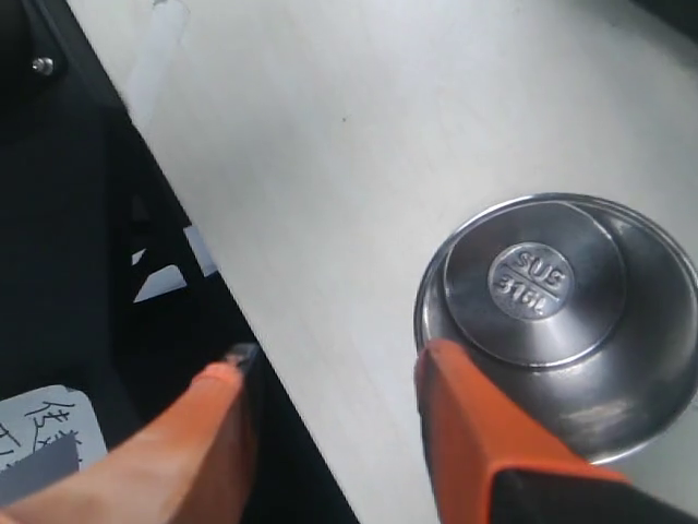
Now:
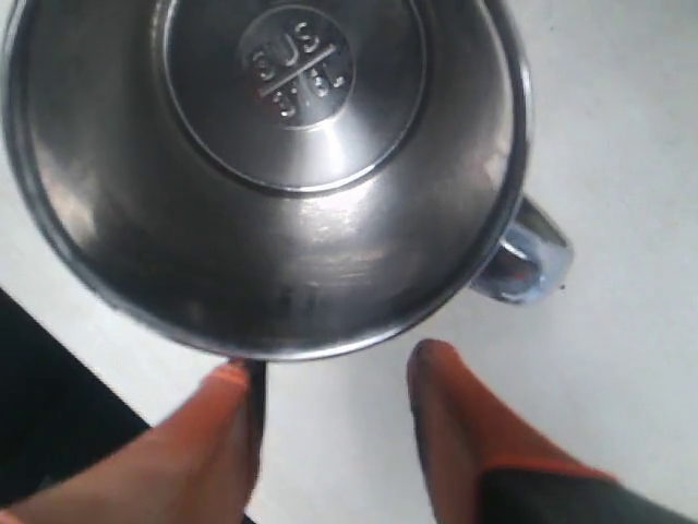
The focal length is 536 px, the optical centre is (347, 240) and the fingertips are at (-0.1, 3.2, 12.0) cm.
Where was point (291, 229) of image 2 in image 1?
[533, 393]
